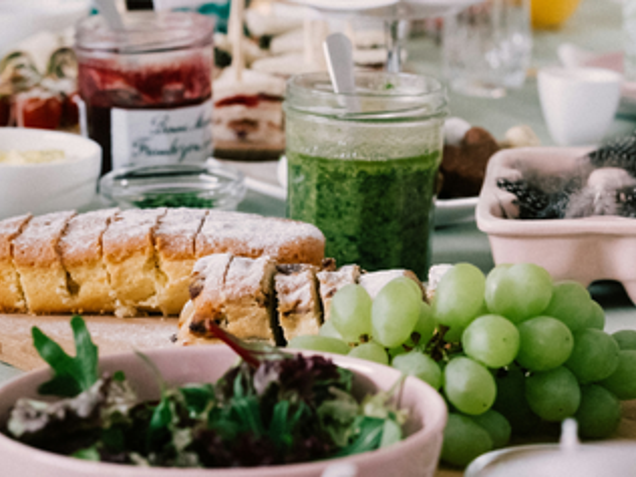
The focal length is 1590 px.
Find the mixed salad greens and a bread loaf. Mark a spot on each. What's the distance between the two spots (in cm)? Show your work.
Mixed salad greens: at (206, 413), depth ~ 56.2 cm
Bread loaf: at (125, 258), depth ~ 78.2 cm
Offset across the image ~ 7.4 cm
Depth offset = 78.2 - 56.2 = 22.0 cm
Straight-line distance = sqrt(offset across the image**2 + depth offset**2) = sqrt(7.4**2 + 22.0**2) = 23.2 cm
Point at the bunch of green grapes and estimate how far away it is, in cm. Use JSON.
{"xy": [496, 353], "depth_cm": 62.2}
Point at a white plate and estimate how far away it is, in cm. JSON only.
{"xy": [274, 188], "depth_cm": 95.1}
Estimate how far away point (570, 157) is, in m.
0.865
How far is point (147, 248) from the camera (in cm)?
78.2
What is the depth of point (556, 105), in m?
1.098
